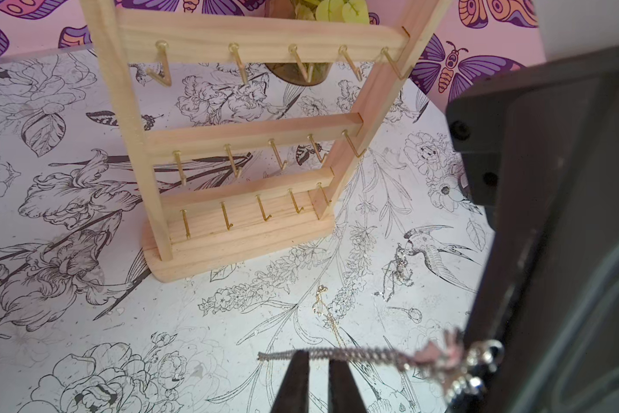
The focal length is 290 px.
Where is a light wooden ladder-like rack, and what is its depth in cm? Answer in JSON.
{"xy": [223, 225], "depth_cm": 32.0}
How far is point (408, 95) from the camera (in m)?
0.674
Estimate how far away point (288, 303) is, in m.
0.377
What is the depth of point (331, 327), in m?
0.380
